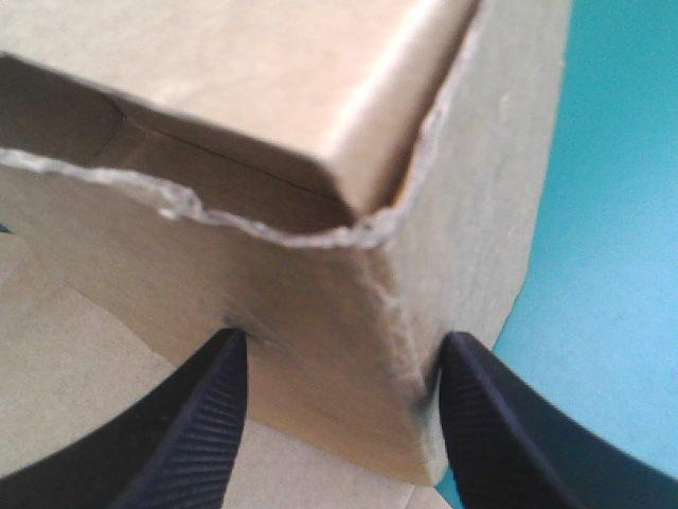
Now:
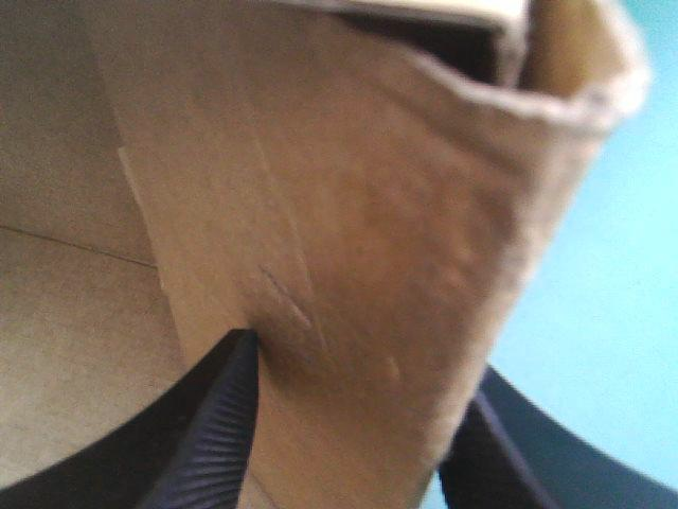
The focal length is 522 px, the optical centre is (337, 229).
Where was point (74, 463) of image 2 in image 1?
on the gripper
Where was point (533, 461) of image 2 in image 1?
on the gripper
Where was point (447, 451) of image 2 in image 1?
on the gripper
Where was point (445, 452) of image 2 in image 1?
on the gripper
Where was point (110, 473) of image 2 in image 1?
on the gripper
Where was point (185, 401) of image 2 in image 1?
on the gripper
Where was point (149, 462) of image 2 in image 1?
on the gripper
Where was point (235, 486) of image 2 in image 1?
on the gripper
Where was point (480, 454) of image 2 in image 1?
on the gripper
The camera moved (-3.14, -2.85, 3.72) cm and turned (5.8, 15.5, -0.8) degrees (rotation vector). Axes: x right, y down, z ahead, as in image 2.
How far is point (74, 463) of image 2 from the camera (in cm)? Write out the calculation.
Same point in image 1: it moves with the camera, so can't triangulate
Depth by eye: about 6.8 cm
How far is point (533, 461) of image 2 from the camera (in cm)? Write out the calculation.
Same point in image 1: it moves with the camera, so can't triangulate
Depth by eye: about 7.1 cm
